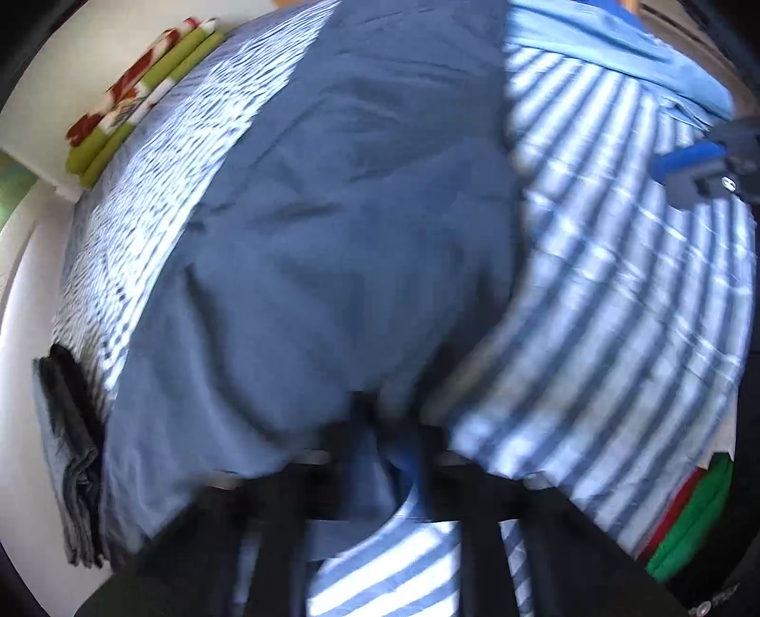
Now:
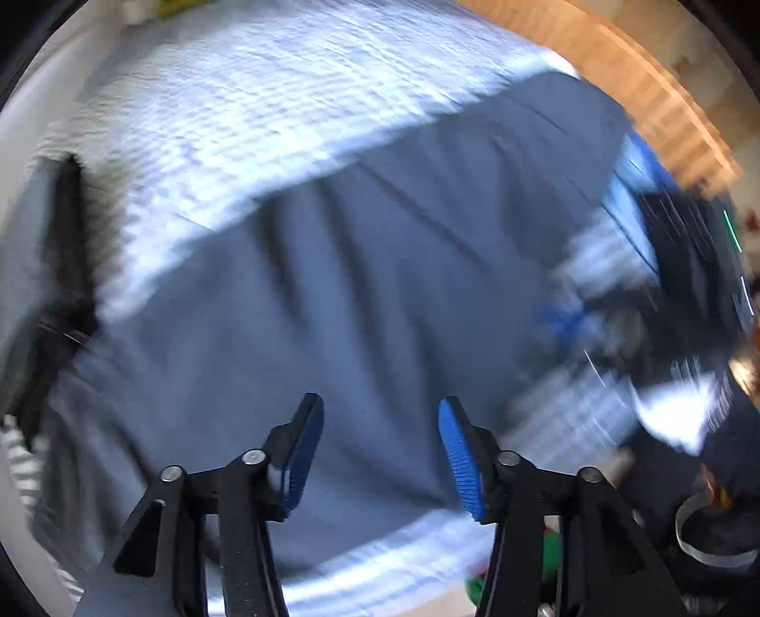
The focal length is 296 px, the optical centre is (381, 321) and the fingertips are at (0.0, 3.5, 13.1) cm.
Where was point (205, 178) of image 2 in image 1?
[131, 307]
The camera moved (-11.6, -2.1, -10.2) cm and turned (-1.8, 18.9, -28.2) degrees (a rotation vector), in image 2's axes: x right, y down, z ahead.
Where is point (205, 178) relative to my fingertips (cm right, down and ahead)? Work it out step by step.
Match in image 1: (131, 307)
Lens distortion: too large to triangulate
Depth ~ 20.2 cm
Right of the camera ~ -15.3 cm
Down from the camera ~ -12.4 cm
From the fingertips = (right, down, depth) - fingertips = (-15.3, -12.4, 20.2) - (0.0, 3.5, 13.1) = (-15.3, -15.9, 7.1) cm
Between the fingers? no
